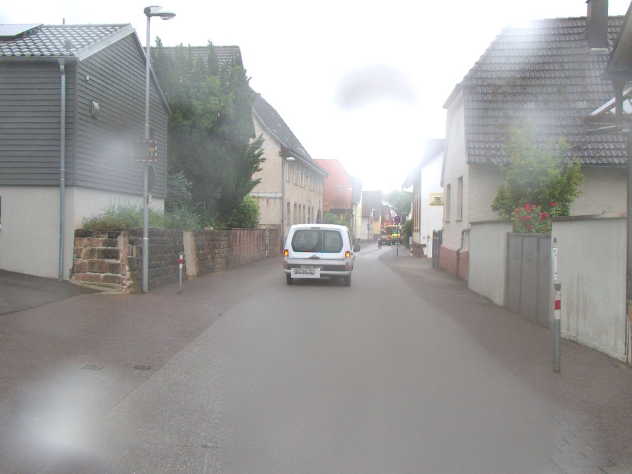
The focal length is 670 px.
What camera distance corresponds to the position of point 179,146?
2391 cm

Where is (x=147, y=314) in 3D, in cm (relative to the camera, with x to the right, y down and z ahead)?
(-304, 133, 1192)

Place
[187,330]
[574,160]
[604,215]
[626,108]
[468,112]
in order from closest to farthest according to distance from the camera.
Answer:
[626,108] < [604,215] < [187,330] < [574,160] < [468,112]

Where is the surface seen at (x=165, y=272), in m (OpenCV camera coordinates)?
(-3.97, 0.90, 17.46)

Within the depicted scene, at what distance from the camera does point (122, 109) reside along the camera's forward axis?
18.0 metres

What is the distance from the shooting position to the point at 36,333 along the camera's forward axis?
937cm

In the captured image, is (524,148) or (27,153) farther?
(524,148)

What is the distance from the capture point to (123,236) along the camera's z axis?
1521cm

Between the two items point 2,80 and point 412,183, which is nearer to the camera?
point 2,80

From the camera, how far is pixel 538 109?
805 inches

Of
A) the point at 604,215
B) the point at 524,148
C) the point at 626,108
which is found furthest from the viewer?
the point at 524,148

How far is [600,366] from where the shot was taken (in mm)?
7664

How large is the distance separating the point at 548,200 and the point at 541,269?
571 cm

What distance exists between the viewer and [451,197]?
85.5 feet

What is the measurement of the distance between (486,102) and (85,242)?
498 inches

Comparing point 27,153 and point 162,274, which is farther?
point 162,274

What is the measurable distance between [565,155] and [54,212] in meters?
13.5

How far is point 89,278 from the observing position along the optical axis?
50.3 ft

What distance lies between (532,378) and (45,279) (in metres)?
11.8

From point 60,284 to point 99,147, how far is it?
3469 mm

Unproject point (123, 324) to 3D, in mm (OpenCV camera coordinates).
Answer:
(-3086, 1347, 10638)

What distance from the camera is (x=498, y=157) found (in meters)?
19.2

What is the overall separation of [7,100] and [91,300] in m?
5.40
